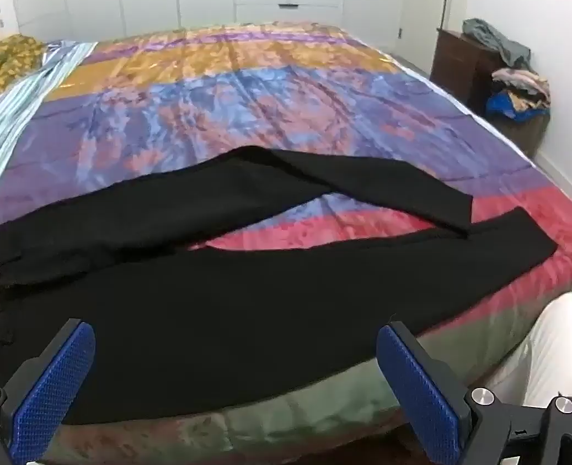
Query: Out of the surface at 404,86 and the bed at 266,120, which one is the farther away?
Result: the surface at 404,86
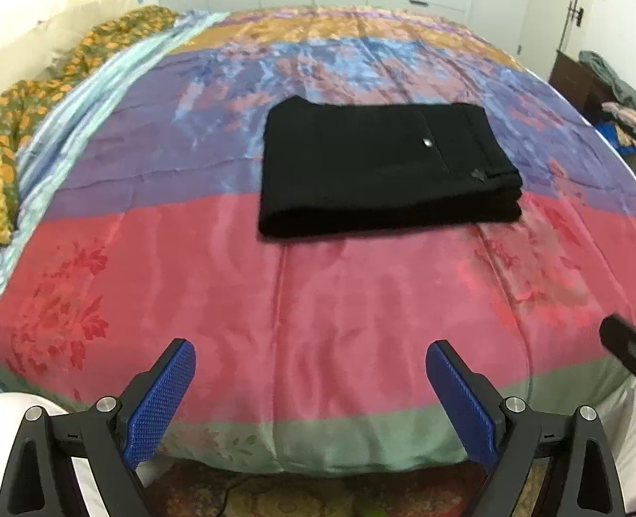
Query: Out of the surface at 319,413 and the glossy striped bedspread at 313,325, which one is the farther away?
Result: the glossy striped bedspread at 313,325
